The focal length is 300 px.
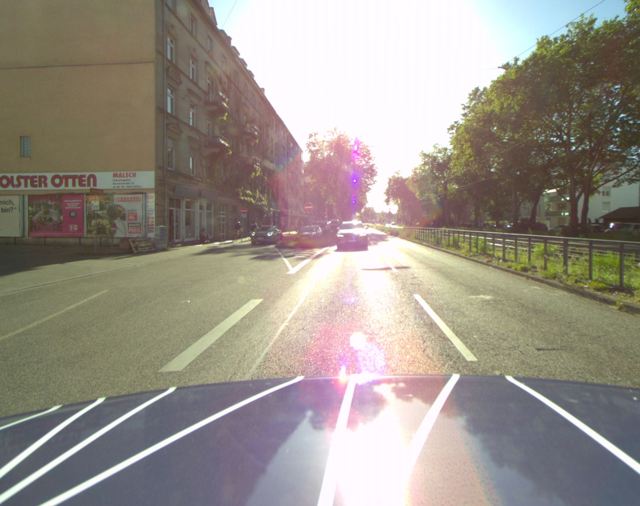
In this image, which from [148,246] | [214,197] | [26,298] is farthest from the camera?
[214,197]

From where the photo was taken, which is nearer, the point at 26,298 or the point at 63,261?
the point at 26,298

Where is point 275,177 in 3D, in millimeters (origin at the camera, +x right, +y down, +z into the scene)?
(-6240, -11217, 44876)

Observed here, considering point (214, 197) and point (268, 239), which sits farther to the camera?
point (214, 197)

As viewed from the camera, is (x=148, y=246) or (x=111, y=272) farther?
(x=148, y=246)

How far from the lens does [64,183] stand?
1978cm

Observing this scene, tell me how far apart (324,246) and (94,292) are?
43.4ft

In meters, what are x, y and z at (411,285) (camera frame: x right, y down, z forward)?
(2.37, 0.82, 7.58)

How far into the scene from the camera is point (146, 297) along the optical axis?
26.2 ft

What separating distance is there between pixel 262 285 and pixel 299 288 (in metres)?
1.25

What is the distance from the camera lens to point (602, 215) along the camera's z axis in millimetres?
49992

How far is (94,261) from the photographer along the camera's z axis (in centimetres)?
1474

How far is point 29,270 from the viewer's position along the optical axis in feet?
41.2

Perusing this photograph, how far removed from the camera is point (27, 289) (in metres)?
9.63

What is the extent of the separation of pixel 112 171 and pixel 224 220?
10.6m

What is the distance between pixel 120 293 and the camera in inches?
342

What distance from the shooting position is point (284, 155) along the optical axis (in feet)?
162

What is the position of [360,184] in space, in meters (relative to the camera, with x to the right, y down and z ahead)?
(7.78, -12.80, 54.98)

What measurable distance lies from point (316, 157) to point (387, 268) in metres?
49.2

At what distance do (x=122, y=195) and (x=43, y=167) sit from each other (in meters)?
5.50

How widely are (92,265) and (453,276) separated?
46.4 feet

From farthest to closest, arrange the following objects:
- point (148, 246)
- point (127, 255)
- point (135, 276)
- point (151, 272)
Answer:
1. point (148, 246)
2. point (127, 255)
3. point (151, 272)
4. point (135, 276)

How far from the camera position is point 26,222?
67.8ft
